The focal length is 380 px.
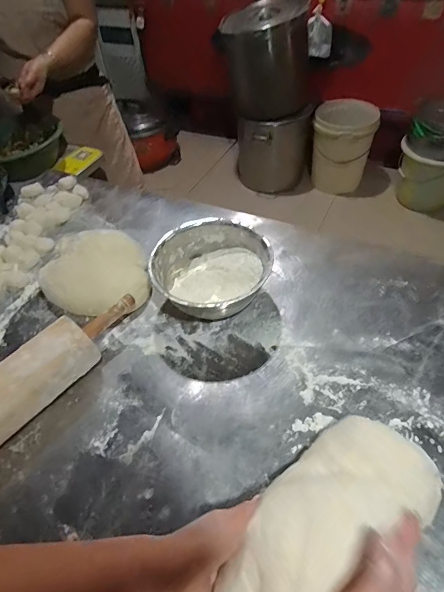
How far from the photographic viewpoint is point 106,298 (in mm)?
586

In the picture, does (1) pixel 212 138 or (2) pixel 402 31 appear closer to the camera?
(2) pixel 402 31

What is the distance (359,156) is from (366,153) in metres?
0.026

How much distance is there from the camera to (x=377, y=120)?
1.413 m

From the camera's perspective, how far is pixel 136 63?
1529 mm

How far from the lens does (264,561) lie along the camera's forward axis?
0.299 metres

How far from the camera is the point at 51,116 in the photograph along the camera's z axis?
34.17 inches

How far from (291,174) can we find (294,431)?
1.425m

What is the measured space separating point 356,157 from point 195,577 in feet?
5.163

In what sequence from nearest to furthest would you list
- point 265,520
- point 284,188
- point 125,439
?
point 265,520
point 125,439
point 284,188

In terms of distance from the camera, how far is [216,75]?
1.558 m

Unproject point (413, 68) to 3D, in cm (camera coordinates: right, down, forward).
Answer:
(65.6, -78.2, 129.2)

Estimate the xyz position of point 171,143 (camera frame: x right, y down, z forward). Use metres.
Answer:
(-0.237, -0.713, 1.761)

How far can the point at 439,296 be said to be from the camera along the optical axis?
0.577m

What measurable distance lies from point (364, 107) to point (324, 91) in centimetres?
19.0

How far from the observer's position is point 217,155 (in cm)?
187.8

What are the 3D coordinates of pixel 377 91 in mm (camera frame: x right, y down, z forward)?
(589, -773, 1424)

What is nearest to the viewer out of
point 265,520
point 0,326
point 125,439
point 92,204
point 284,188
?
point 265,520

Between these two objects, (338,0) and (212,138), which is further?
(212,138)

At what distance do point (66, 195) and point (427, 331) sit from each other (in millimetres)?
700

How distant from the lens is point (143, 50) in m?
1.461

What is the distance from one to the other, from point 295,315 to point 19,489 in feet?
1.411

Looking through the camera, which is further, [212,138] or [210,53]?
[212,138]
